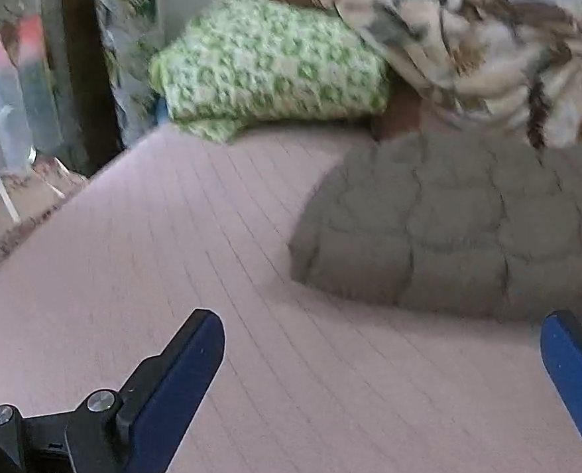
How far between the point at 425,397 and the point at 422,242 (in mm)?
155

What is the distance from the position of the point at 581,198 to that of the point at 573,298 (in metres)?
0.141

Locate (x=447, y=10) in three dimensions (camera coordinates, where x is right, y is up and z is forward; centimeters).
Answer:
(32.8, 50.0, 75.4)

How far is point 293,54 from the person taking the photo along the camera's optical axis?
72.8 cm

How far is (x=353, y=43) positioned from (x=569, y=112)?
1.485ft

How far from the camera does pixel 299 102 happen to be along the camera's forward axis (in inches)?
30.19

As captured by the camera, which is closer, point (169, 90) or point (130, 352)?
point (130, 352)

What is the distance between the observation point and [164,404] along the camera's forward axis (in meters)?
0.086

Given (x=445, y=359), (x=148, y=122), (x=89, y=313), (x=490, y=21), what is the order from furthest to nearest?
(x=148, y=122) → (x=490, y=21) → (x=89, y=313) → (x=445, y=359)

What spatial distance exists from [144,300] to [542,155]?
58.2 cm

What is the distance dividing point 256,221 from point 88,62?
845 mm

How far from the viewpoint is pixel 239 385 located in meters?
0.377

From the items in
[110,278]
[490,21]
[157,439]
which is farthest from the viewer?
[490,21]

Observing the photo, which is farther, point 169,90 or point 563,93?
point 169,90

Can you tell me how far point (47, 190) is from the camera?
76.2cm

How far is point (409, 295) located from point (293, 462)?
0.206m

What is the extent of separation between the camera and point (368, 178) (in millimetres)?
503

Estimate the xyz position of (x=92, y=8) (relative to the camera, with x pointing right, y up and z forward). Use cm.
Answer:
(-63.2, 63.3, 97.5)

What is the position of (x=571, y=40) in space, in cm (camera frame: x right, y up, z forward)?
(58.5, 42.0, 64.7)

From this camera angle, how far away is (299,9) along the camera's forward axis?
77.7 centimetres

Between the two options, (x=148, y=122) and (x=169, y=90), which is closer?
(x=169, y=90)

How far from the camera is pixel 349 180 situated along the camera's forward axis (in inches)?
20.36

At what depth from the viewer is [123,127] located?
1.123 m
